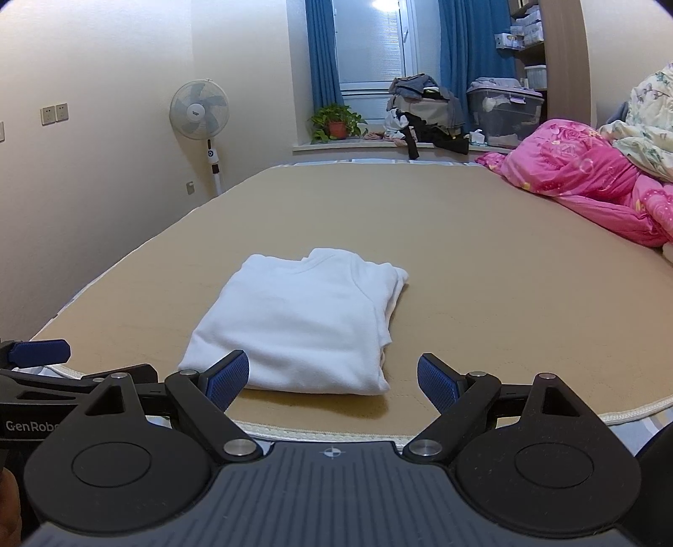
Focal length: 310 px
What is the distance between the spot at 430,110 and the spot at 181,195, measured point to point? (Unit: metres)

I'd say 1.91 m.

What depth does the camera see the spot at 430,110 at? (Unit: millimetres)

Close to 2002 mm.

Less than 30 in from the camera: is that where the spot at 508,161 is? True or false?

False.

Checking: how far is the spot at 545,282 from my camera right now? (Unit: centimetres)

It's roughly 47 cm from the lens.

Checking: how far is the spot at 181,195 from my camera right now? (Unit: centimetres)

Roughly 202 cm.

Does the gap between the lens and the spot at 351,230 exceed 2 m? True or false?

False.

